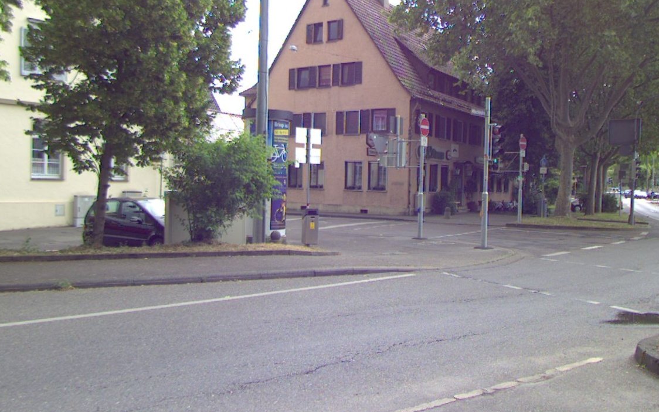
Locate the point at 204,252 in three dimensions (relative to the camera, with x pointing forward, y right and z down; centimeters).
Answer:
(1091, -232, 85)

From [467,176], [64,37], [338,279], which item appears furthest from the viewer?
[467,176]

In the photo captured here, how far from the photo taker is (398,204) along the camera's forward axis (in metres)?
32.5

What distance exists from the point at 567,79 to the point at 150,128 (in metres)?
29.0

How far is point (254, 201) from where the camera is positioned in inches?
579

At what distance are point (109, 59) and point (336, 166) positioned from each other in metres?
23.7

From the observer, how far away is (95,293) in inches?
308

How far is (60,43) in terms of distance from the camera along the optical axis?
33.1 ft

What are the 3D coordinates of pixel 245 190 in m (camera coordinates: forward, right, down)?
(12.51, -1.80, -0.33)

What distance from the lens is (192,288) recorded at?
8.34 m

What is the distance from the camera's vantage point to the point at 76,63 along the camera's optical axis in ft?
34.3

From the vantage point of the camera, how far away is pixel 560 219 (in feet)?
84.7

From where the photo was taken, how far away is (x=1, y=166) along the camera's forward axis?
2144cm

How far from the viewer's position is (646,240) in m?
18.7

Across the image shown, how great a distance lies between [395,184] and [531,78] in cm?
1043

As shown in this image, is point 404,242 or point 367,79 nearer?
point 404,242

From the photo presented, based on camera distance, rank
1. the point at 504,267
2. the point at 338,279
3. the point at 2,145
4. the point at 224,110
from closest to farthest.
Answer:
the point at 338,279 < the point at 504,267 < the point at 2,145 < the point at 224,110

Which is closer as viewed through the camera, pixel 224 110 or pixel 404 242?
pixel 404 242

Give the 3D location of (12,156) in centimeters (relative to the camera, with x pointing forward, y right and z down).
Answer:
(2166, -1170, -175)

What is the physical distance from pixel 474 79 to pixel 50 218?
90.3 feet

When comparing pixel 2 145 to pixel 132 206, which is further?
pixel 2 145

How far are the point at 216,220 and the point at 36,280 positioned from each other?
4.24 m

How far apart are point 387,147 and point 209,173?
9158mm
